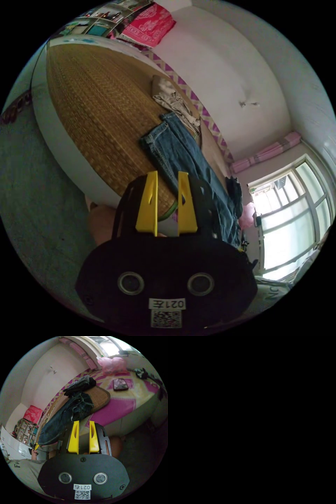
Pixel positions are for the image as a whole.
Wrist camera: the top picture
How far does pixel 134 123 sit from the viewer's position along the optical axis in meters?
0.287

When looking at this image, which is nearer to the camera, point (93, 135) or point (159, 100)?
point (93, 135)

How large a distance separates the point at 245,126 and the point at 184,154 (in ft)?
9.161

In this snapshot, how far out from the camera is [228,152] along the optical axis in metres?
2.659

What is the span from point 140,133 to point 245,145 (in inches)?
125.41

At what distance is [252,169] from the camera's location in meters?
2.191

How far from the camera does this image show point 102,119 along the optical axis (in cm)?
19.8

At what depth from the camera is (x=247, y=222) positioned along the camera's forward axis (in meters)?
1.381

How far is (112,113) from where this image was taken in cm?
22.8

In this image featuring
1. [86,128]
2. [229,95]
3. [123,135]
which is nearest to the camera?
[86,128]

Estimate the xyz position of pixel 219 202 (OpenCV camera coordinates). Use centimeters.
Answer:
(35.6, 22.2, 63.5)

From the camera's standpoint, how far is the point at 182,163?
41.1 centimetres

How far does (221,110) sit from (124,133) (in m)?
2.689

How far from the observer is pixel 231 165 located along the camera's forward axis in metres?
2.603

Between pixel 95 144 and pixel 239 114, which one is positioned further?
pixel 239 114

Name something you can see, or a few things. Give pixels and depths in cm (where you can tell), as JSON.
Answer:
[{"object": "bed", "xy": [87, 105]}, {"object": "folded garment", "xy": [171, 100], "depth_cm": 49.7}, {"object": "jeans", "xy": [182, 150], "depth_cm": 43.6}]

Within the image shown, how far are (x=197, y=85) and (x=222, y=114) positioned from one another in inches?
36.79

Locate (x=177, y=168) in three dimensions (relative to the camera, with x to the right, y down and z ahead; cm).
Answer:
(2.9, -1.2, 36.7)
